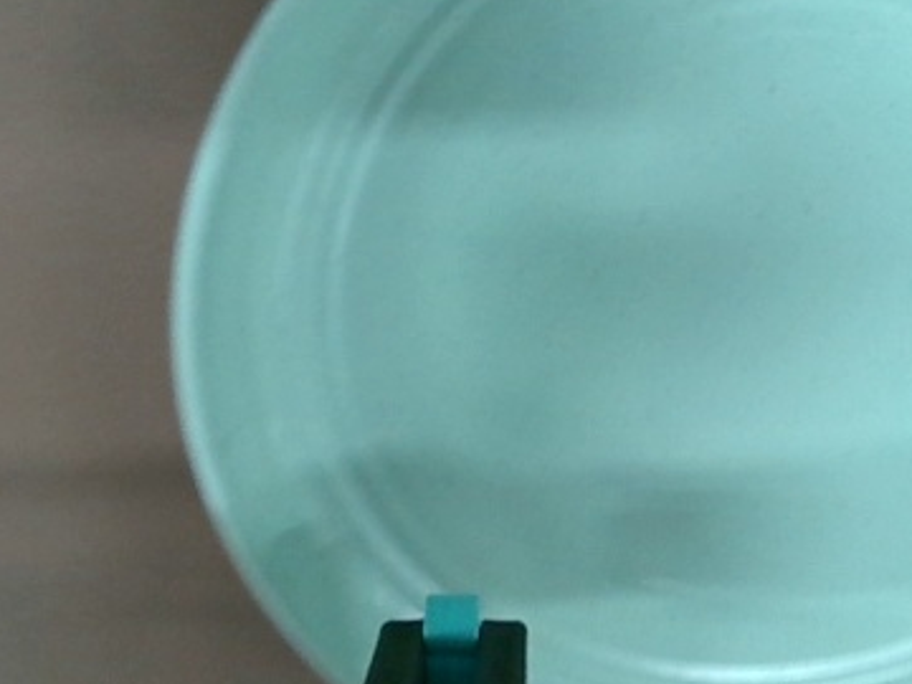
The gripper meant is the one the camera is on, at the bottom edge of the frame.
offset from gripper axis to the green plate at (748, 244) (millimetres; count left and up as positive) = -50, 72
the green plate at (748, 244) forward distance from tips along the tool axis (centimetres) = 0.6
